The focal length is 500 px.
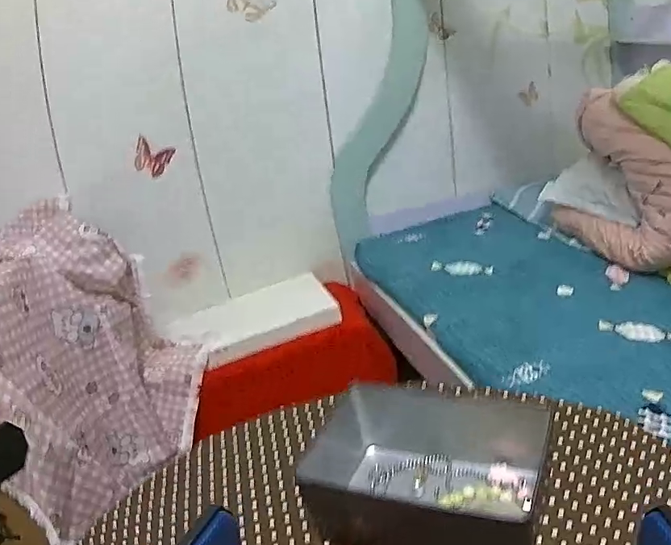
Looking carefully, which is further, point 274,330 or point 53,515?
point 274,330

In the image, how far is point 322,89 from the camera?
1.421 meters

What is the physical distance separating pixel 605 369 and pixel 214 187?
1140 millimetres

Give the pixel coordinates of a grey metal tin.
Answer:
[429, 491]

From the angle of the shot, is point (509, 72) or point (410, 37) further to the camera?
point (509, 72)

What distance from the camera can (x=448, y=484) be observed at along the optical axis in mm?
319

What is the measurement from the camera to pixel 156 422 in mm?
1095

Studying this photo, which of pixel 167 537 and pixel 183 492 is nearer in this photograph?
pixel 167 537

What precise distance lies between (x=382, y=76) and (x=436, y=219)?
51.4 cm

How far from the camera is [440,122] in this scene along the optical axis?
1545 mm

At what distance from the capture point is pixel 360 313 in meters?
1.392

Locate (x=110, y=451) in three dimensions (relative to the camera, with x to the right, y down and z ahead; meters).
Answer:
(-0.529, 0.371, 0.998)

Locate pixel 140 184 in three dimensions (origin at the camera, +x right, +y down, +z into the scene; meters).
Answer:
(-0.571, -0.273, 1.365)

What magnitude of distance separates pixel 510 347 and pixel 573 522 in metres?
0.700

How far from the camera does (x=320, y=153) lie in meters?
1.488

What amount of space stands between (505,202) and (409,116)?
1.457 ft

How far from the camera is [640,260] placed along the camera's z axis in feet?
3.501

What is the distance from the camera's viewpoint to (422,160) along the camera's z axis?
1572 millimetres
